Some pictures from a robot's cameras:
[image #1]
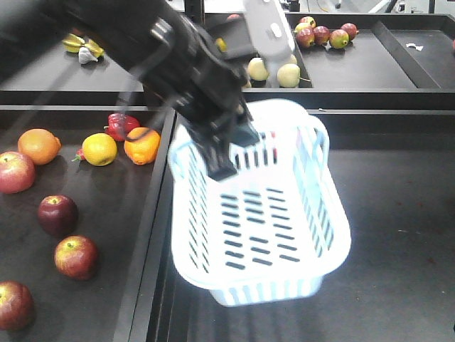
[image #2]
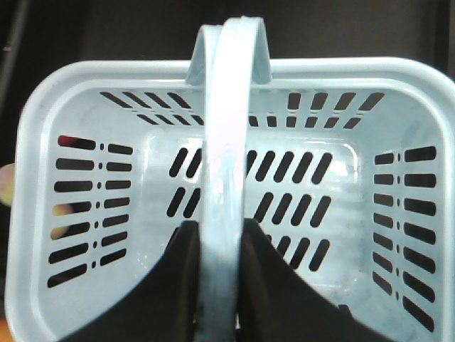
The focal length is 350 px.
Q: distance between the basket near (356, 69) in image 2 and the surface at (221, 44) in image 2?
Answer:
About 119 millimetres
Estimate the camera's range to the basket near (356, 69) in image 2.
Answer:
About 197 millimetres
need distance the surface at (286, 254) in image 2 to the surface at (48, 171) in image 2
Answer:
About 216 millimetres
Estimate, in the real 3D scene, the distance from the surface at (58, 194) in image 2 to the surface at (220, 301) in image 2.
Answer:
About 198 millimetres
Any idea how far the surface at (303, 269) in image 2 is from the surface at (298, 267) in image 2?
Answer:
About 5 millimetres
